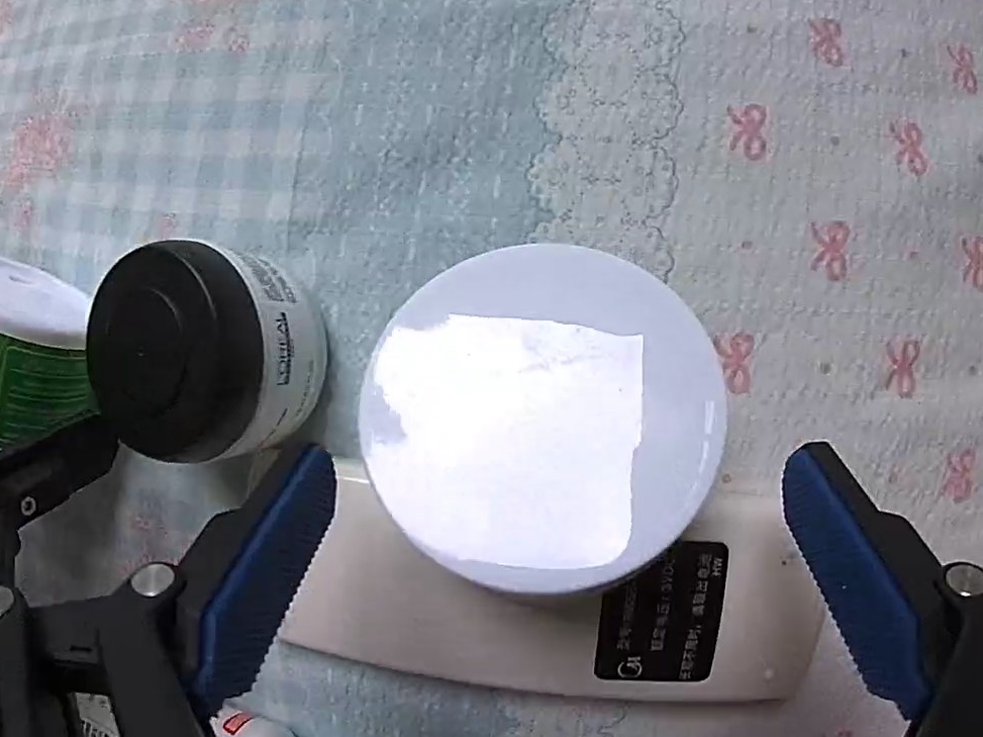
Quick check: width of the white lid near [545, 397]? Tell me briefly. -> The span of the white lid near [545, 397] from edge to edge is 0.066 m.
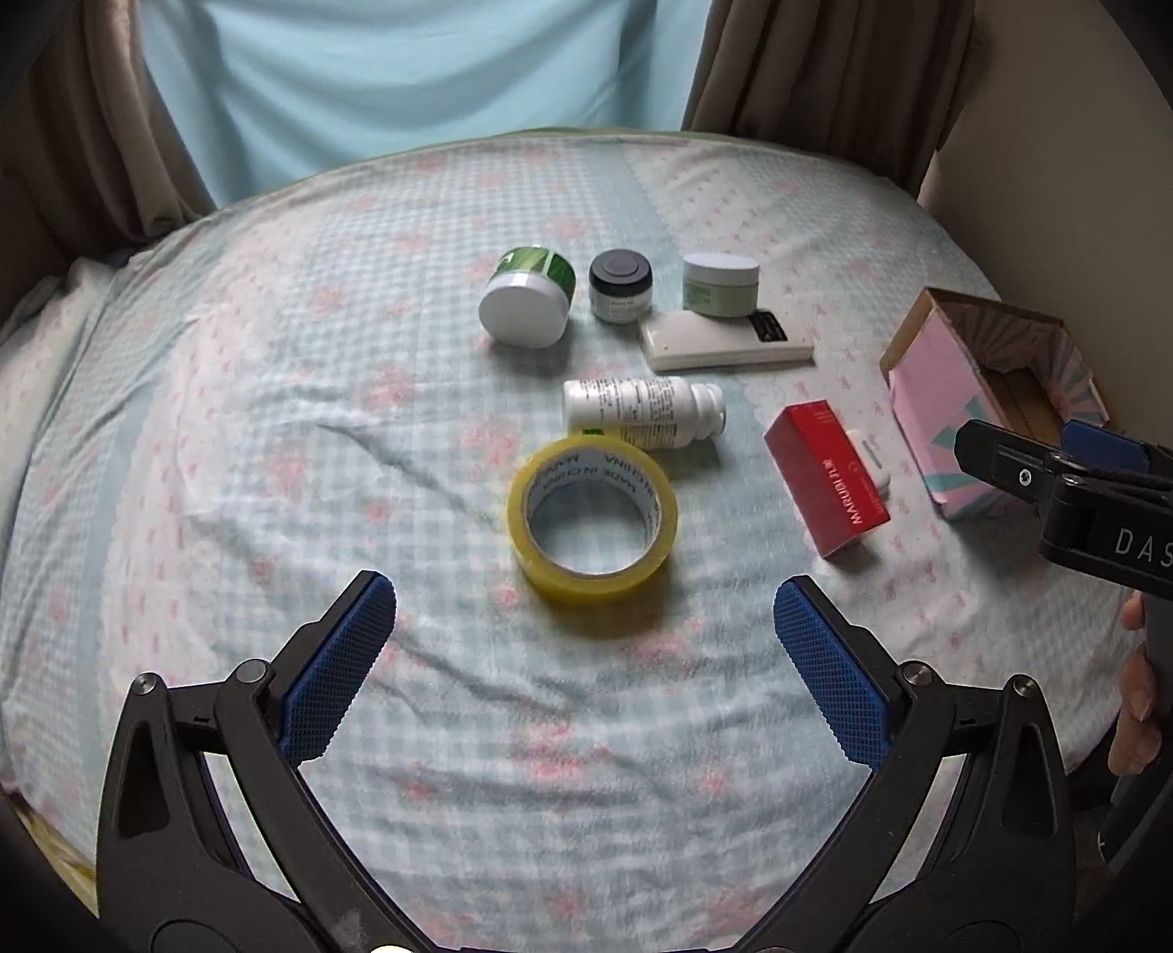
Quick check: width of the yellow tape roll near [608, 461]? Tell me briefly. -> The span of the yellow tape roll near [608, 461] from edge to edge is 0.093 m.
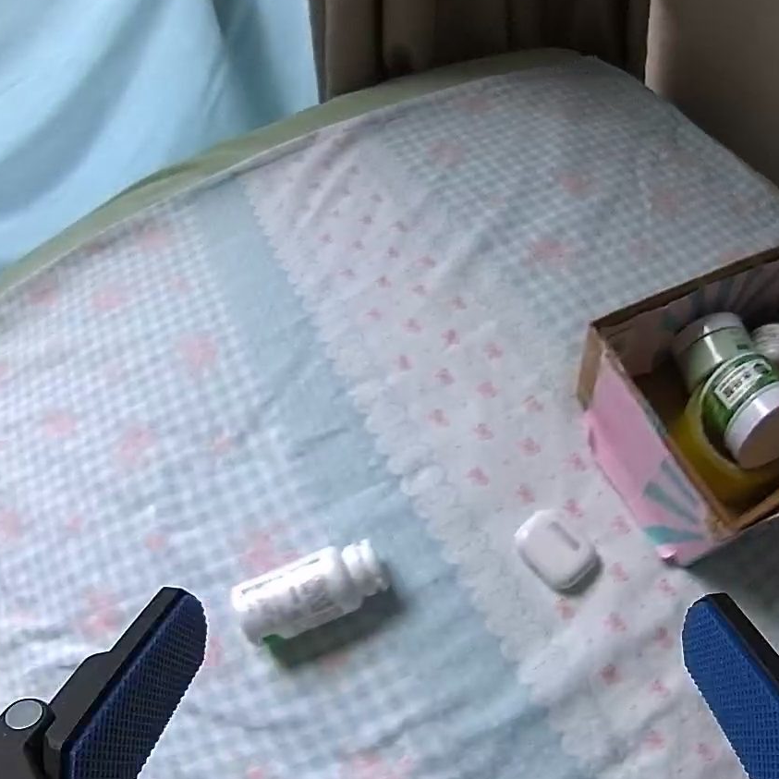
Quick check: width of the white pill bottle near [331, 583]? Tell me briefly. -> The span of the white pill bottle near [331, 583] from edge to edge is 0.046 m.
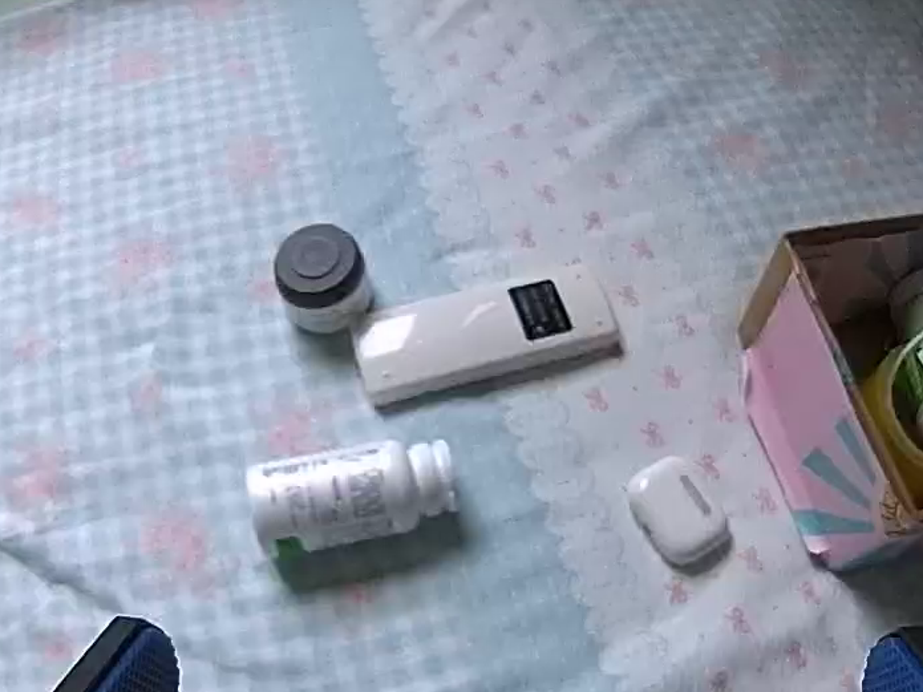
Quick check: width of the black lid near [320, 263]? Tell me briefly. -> The span of the black lid near [320, 263] from edge to edge is 0.052 m.
